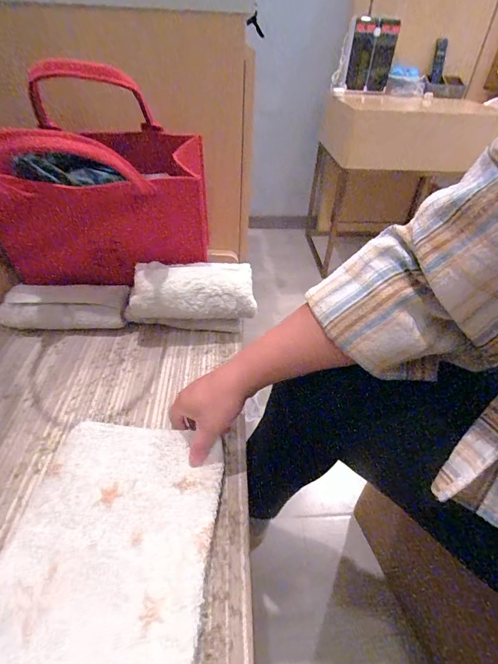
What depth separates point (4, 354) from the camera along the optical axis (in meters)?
0.502

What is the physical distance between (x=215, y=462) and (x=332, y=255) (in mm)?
1315

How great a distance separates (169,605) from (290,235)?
1.709 meters

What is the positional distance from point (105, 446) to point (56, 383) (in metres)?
0.144

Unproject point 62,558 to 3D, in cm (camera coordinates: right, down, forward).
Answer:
(-15.7, 19.0, 29.7)

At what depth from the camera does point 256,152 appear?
4.504ft

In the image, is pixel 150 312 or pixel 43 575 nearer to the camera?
pixel 43 575

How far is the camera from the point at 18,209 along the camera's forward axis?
469 millimetres

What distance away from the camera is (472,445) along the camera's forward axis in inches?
11.39

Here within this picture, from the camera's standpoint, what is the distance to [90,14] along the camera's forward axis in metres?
0.495

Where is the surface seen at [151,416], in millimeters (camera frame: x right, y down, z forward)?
(-119, 103, 433)

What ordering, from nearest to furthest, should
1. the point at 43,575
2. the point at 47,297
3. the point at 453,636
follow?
the point at 43,575
the point at 47,297
the point at 453,636

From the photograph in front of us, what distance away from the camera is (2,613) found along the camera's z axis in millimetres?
268

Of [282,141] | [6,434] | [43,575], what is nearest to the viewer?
[43,575]

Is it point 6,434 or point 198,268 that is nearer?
point 6,434

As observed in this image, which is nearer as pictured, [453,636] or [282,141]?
[453,636]

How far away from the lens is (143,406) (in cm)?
44.4

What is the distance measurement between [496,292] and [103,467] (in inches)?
14.97

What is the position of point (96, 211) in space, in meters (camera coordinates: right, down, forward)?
(-0.205, -0.163, 0.475)

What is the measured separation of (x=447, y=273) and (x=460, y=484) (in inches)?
6.44

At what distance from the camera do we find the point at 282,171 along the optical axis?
1.543m

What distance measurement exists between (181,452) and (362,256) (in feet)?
0.889

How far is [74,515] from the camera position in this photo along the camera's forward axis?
32.6cm
